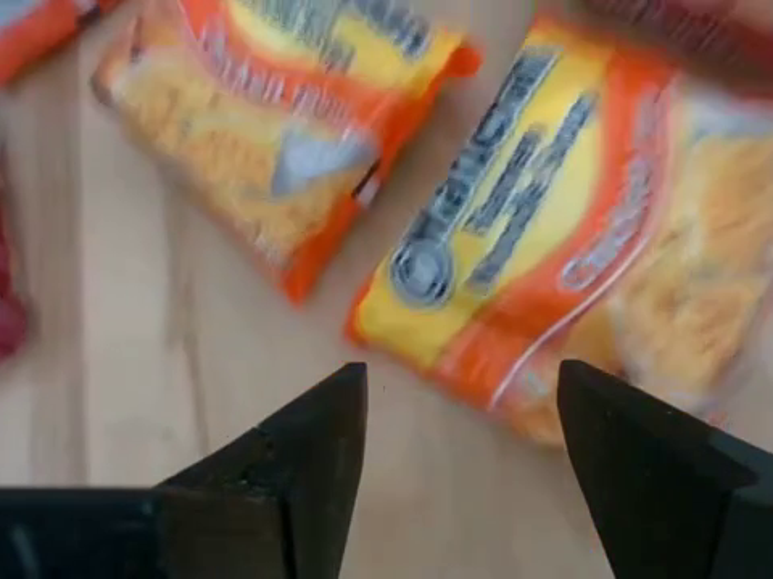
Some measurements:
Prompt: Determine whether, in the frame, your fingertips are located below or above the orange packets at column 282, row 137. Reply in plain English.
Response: The fingertips appear below the orange packets at column 282, row 137 in the frame.

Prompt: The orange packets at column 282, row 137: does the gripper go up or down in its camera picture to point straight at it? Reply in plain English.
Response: Move the hand up.

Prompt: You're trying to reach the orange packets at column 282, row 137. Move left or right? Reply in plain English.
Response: Left, no doubt.

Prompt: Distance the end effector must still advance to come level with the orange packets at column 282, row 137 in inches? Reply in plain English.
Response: Roughly 3.7 inches.

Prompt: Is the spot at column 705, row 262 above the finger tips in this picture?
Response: Yes.

